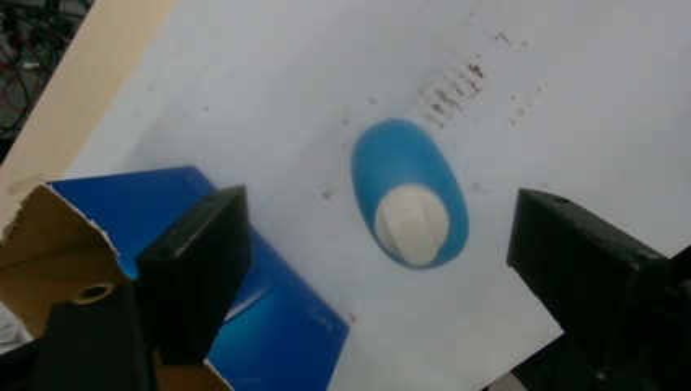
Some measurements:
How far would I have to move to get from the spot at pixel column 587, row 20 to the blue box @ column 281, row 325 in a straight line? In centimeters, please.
36.0

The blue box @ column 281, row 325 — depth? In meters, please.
0.303

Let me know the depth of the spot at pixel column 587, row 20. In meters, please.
0.288

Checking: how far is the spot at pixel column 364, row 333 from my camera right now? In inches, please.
14.9

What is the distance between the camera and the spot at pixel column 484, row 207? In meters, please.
0.331

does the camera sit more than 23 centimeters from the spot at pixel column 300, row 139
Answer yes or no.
Yes

